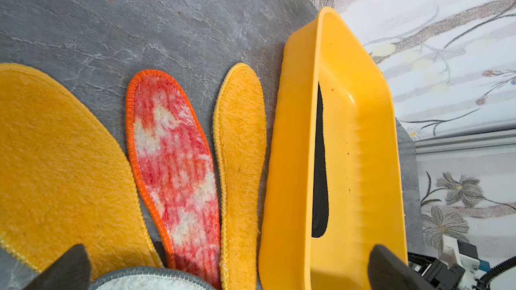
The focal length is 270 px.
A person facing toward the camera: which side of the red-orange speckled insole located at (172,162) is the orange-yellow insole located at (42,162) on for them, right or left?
right
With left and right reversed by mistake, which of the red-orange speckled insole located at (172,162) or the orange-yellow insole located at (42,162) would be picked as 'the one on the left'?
the red-orange speckled insole
